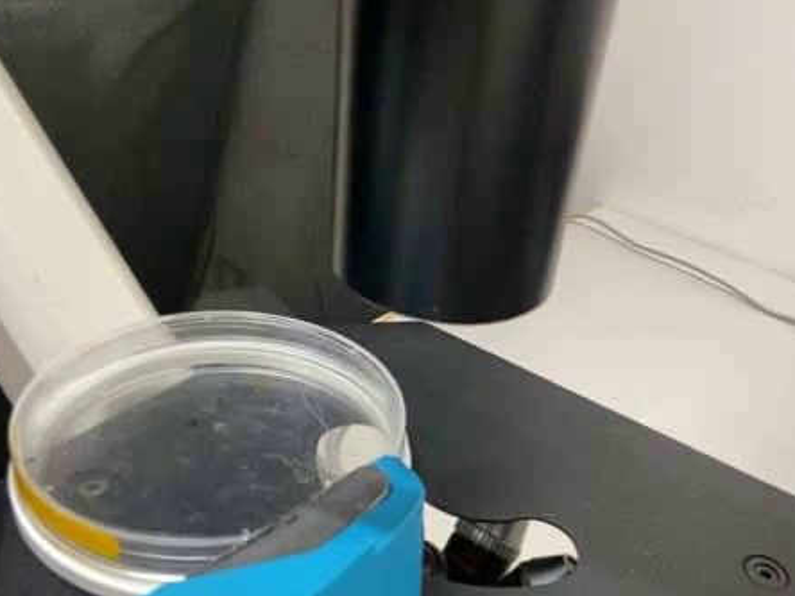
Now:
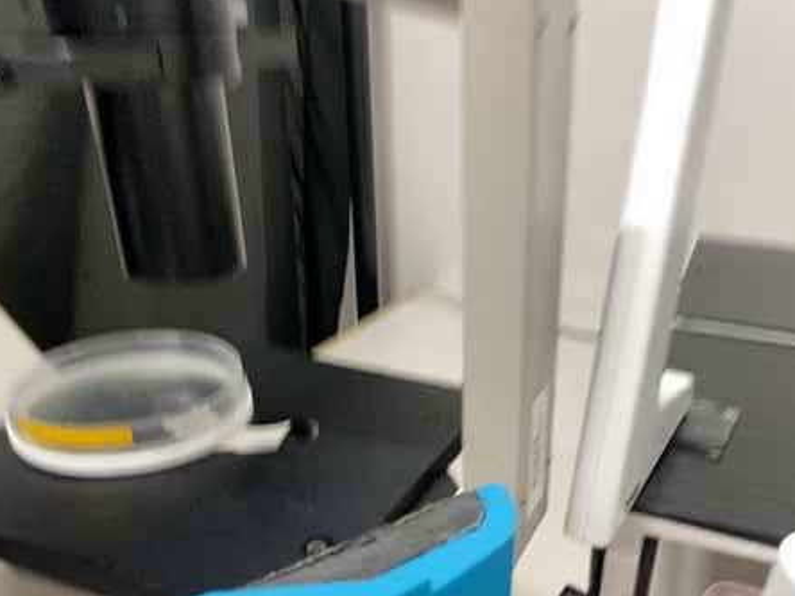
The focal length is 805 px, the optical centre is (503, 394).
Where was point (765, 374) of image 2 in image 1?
out of view
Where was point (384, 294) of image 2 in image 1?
hidden
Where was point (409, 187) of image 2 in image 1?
hidden
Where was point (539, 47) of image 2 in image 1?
out of view
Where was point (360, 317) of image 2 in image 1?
hidden
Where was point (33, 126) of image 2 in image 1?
out of view
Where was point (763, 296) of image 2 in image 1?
out of view
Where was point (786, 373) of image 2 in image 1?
out of view
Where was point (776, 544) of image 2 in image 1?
out of view
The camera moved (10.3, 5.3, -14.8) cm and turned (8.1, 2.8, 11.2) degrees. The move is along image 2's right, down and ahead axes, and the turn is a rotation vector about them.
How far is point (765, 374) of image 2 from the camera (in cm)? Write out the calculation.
In image 1: out of view, so can't triangulate
Depth ~ 50.8 cm
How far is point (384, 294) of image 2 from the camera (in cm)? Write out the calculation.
In image 1: hidden, so can't triangulate
Depth ~ 108.7 cm
